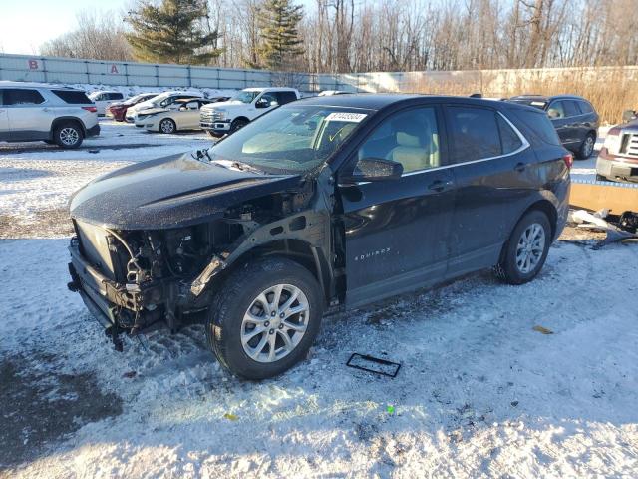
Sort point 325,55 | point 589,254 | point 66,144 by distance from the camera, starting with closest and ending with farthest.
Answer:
point 589,254 → point 66,144 → point 325,55

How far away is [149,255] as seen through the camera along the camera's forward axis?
9.69 feet

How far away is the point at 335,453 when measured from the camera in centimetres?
268

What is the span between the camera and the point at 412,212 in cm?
377

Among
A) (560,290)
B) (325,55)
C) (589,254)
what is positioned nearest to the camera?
(560,290)

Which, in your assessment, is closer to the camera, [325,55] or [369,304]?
[369,304]

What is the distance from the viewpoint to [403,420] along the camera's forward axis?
9.65ft

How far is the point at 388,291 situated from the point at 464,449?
136cm

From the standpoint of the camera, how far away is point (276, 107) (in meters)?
4.80

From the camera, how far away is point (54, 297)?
14.7 feet

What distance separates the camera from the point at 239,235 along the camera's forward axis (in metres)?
3.26

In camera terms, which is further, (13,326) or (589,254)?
(589,254)

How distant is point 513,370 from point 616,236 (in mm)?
3991

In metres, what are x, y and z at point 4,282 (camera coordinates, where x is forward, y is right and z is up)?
(4.79, -3.05, -0.42)

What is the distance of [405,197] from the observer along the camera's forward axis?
3709 mm

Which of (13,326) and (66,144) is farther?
(66,144)

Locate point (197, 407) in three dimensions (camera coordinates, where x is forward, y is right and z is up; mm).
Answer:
(3027, -741, -1027)

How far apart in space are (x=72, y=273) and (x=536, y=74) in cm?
3421

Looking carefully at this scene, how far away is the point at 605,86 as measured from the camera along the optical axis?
2291 centimetres

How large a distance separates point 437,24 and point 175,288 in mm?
62453

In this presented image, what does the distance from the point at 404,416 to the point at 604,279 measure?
337cm

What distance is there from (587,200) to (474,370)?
5133 mm

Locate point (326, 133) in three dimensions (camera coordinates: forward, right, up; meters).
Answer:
(3.82, 0.06, 0.82)
